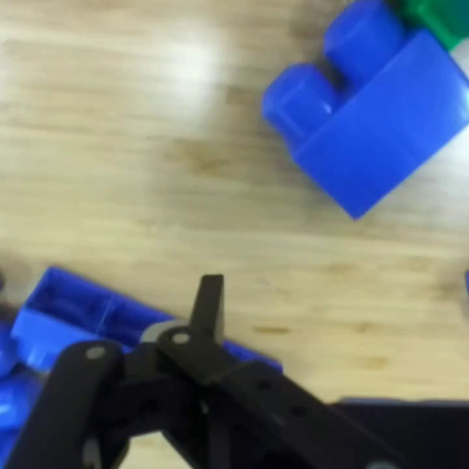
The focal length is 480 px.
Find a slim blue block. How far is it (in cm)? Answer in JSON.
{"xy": [365, 129], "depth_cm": 16.4}
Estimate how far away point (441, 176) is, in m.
0.22
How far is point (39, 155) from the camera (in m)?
0.20
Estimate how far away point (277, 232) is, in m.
0.22
